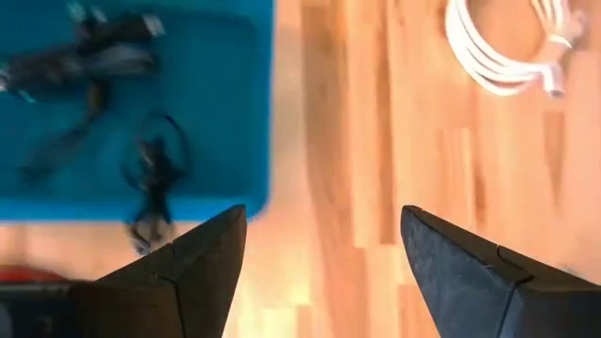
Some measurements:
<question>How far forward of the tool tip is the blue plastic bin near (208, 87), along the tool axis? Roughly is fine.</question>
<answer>18 cm</answer>
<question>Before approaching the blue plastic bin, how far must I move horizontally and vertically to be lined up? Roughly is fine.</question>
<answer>Left: 10 cm / up: 3 cm</answer>
